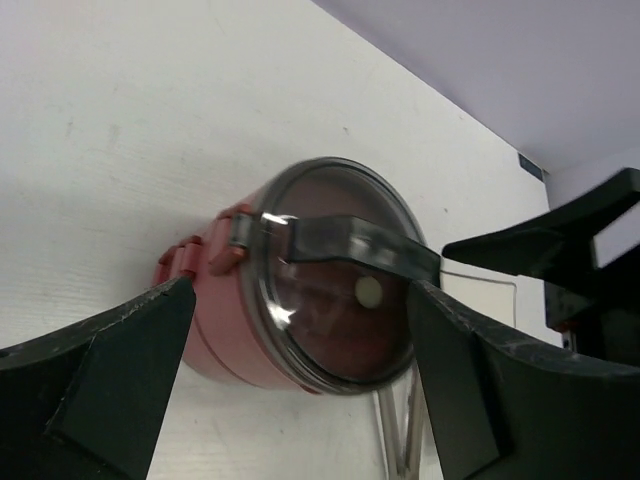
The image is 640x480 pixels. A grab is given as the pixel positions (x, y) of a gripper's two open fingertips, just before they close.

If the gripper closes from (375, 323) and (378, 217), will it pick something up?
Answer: Yes

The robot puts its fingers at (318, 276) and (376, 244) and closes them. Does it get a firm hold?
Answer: No

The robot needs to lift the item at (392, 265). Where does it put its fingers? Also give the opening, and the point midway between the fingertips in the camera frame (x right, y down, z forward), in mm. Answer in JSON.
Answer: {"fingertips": [[348, 209], [348, 309]], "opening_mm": 57, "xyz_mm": [20, 8, 220]}

